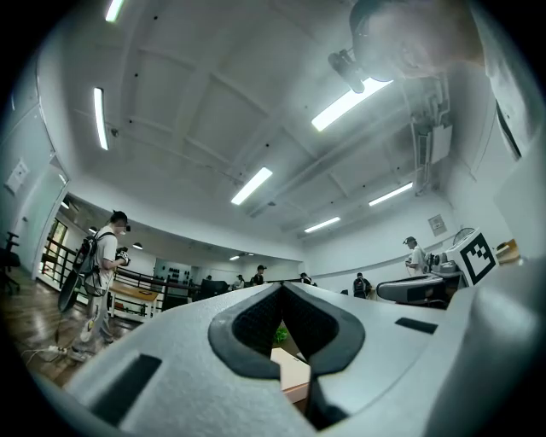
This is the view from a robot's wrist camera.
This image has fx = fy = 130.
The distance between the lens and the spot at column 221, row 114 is one hundred ninety-four centimetres.
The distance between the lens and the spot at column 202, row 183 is three hundred thirty-four centimetres.
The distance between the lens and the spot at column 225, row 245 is three hundred forty-three centimetres.
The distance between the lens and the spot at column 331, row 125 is two hundred four centimetres.
